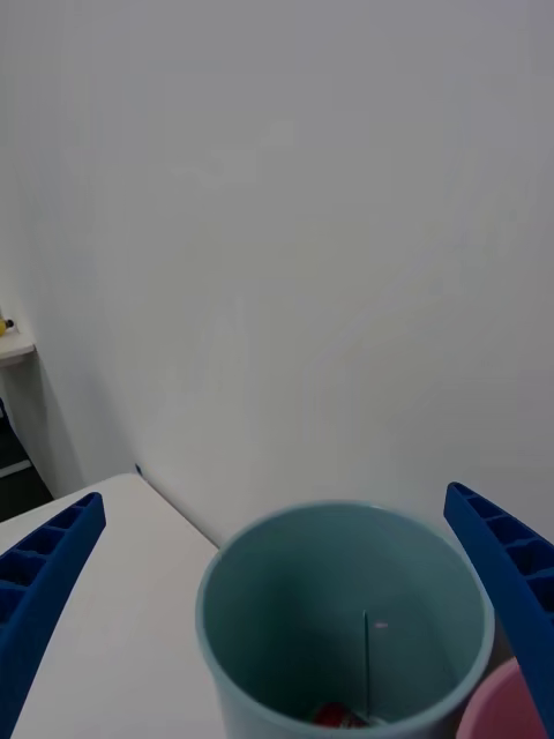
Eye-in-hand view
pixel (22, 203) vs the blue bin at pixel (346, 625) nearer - the blue bin at pixel (346, 625)
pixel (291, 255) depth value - 37 cm
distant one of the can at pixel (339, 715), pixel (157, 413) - pixel (157, 413)
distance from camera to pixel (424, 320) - 29 cm
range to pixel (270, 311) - 41 cm
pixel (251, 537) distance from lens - 32 cm
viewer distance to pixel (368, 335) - 33 cm
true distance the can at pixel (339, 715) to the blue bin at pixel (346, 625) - 9 cm
